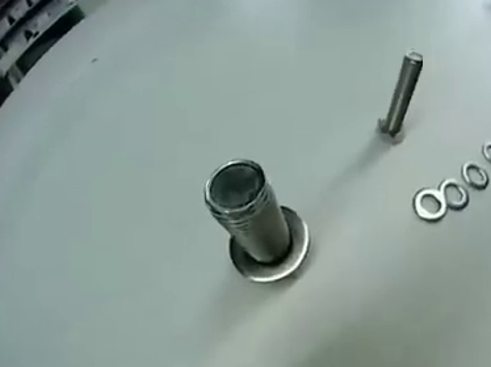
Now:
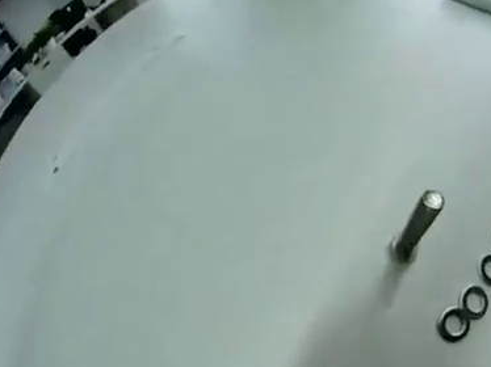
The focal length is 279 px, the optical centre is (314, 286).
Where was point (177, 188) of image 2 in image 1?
[205, 68]
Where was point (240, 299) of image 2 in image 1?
[230, 144]
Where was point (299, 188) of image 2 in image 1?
[310, 78]
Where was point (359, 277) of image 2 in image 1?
[344, 144]
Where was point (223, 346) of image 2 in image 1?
[200, 181]
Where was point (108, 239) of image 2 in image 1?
[128, 102]
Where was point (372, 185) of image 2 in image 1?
[374, 88]
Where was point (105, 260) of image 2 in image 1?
[119, 117]
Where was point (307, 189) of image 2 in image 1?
[317, 80]
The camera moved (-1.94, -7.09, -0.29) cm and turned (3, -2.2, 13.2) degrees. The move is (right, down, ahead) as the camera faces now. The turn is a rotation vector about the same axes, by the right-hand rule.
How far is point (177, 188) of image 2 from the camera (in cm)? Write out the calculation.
In image 1: (205, 68)
Lens distortion: too large to triangulate
Depth by eye ≈ 17.4 cm
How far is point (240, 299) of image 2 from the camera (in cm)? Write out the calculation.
In image 1: (230, 144)
Lens distortion: too large to triangulate
Depth by eye ≈ 15.4 cm
